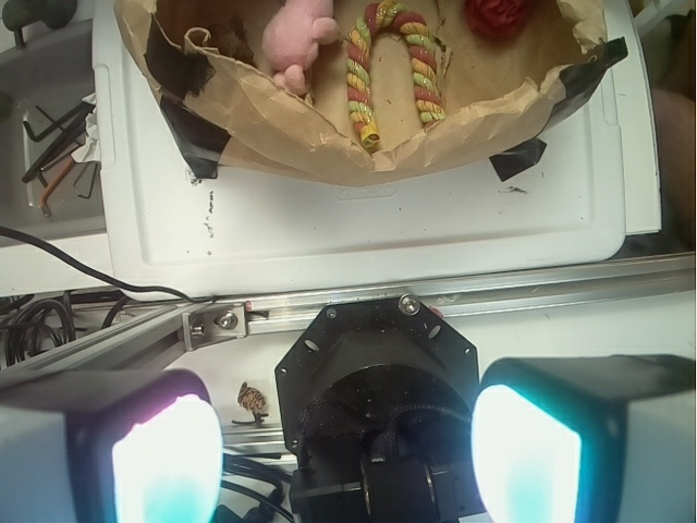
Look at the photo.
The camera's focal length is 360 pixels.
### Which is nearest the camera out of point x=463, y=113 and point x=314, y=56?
point x=463, y=113

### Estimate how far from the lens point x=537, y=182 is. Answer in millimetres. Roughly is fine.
274

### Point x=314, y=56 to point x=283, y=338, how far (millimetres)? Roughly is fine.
224

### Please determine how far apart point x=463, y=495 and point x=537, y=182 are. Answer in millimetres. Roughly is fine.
228

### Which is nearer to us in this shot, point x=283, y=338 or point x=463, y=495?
point x=463, y=495

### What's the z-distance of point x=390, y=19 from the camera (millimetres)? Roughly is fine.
257

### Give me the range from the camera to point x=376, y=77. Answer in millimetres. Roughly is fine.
277

